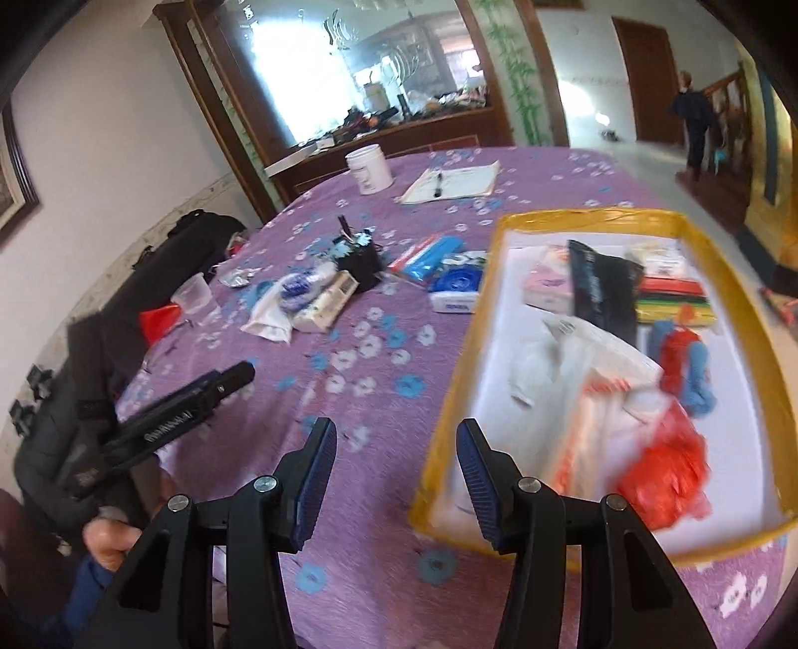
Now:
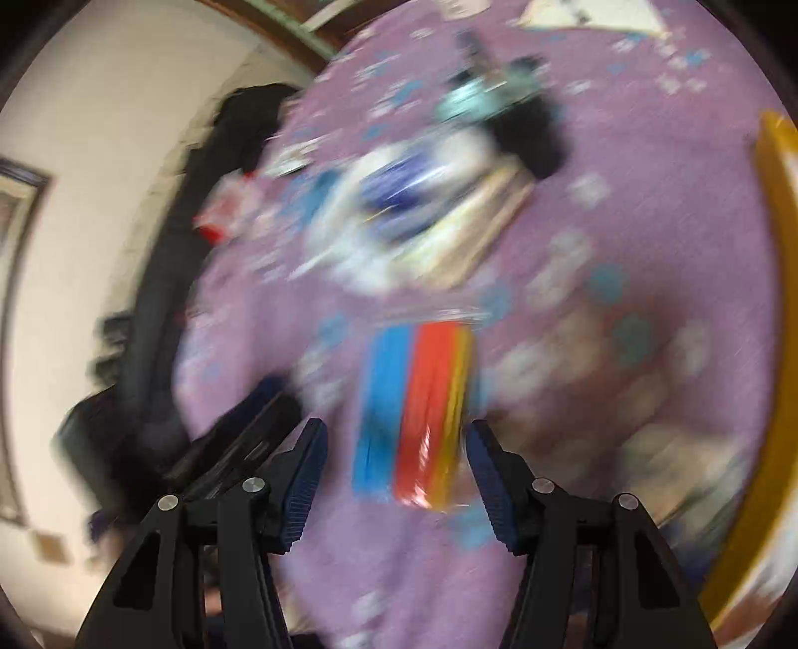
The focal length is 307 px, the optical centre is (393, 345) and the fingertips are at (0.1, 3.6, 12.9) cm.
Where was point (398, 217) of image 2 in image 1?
[297, 297]
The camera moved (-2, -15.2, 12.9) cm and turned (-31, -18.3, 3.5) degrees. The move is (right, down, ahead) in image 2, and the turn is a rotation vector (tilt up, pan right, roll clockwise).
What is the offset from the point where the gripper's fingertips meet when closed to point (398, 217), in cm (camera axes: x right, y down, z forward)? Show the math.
Same point in image 1: (297, 297)
Lens distortion: small
Corrected for the turn = (297, 297) rotated by (31, 18.3, -3.5) degrees = (380, 102)
Parallax in y = 102 - 217 = -115 px
Pixels from centre = 102 - 345 = -243 px
Depth = (focal length * move down - pixels from centre * move ahead) / parallax = (307 * (-15.2) - (-243) * 12.9) / (-115) = (-4666.4 - (-3134.7)) / (-115) = -1531.7 / (-115) = 13.3 cm
Right of the camera: about 0.2 cm
Down from the camera: about -5.9 cm
From the fingertips = (right, down, depth) - fingertips = (0.2, -5.9, 13.3) - (0.1, 3.6, 12.9) = (0.1, -9.5, 0.4) cm
If I closed now, would that point be between the fingertips? no
